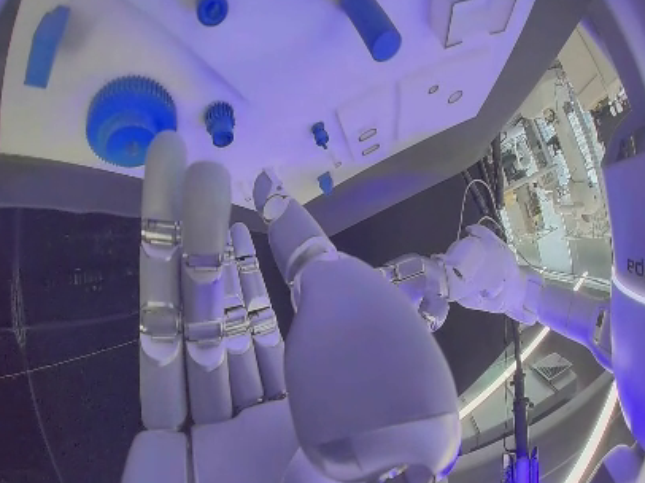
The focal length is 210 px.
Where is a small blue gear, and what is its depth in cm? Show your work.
Pixel: (221, 119)
Endpoints: (220, 102), (220, 146)
Size in pixels = 146 − 102 = 44 px
True size ≈ 2.7 cm
Distance from the camera = focal length × true size / size in pixels = 210 × 2.7 / 44 = 12.9 cm
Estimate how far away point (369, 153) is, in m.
0.267
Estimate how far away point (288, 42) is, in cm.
9.5
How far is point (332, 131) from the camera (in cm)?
21.0
